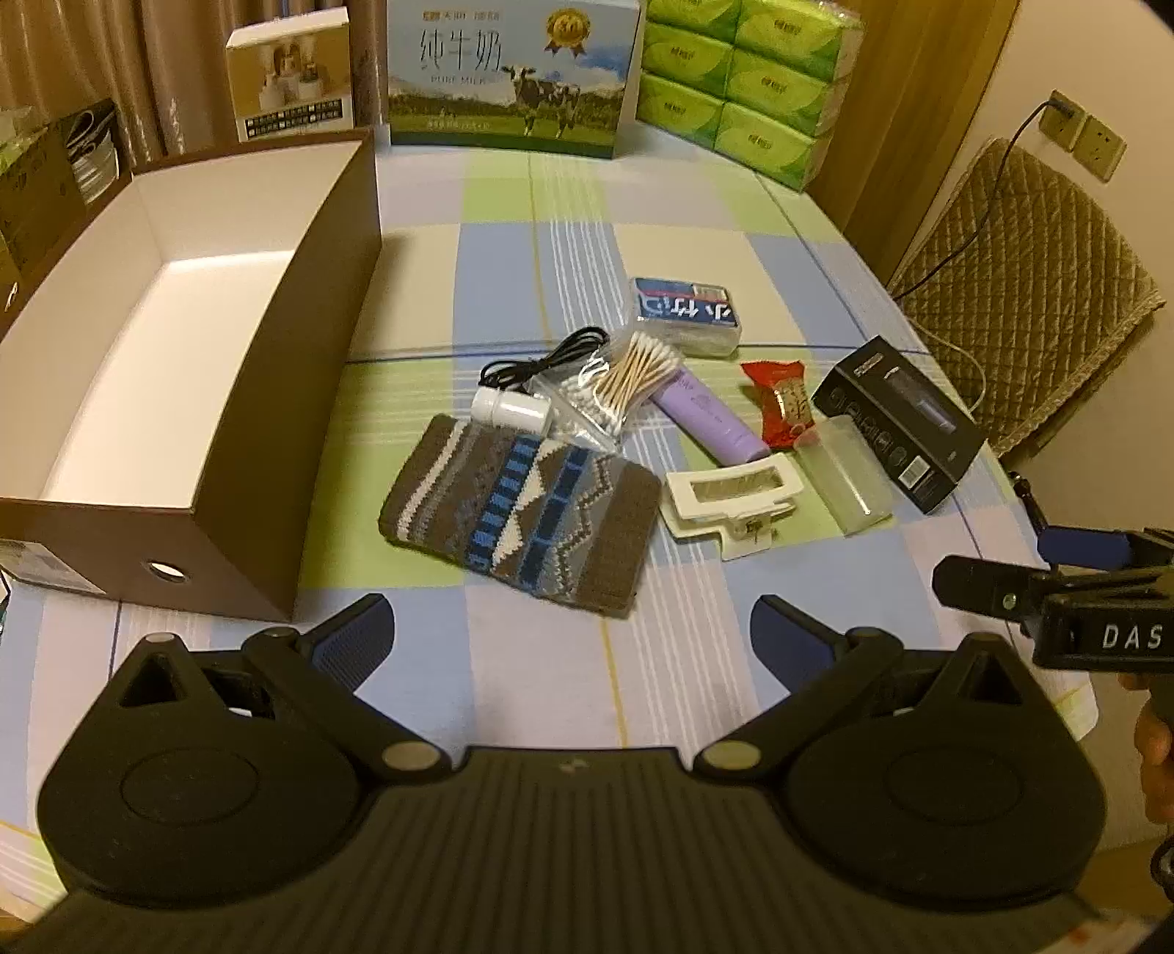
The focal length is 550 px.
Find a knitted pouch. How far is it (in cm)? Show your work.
Pixel: (521, 514)
Edges: (398, 475), (646, 546)
Size in pixels = √((646 − 398)² + (546 − 475)²) = 258 px
True size ≈ 13.7 cm
Distance = focal length × true size / size in pixels = 550 × 13.7 / 258 = 29.2 cm
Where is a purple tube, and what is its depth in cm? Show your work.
Pixel: (712, 422)
Edges: (695, 441), (728, 407)
Size in pixels = √((728 − 695)² + (441 − 407)²) = 47 px
True size ≈ 3.1 cm
Distance = focal length × true size / size in pixels = 550 × 3.1 / 47 = 36.3 cm
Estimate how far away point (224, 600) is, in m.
0.22
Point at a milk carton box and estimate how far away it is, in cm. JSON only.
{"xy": [513, 70], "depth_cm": 47.3}
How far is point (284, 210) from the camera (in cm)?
38.0
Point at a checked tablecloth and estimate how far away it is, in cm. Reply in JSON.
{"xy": [660, 219], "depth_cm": 50.1}
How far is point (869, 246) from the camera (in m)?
0.89
